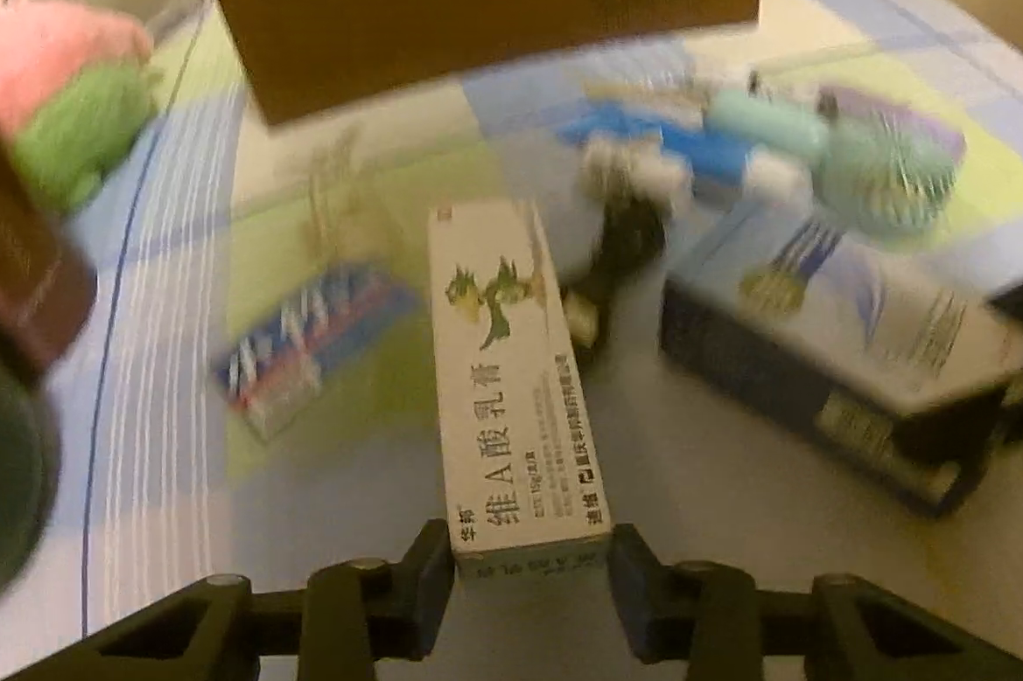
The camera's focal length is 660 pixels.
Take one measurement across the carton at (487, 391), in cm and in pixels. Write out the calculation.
Physical size ≈ 3.5 cm
Edge pixels: (438, 400), (577, 377)
Apparent size = √((577 − 438)² + (400 − 377)²) = 141 px
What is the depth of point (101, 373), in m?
0.27
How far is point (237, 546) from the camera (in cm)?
21.0
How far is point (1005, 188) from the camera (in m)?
0.28
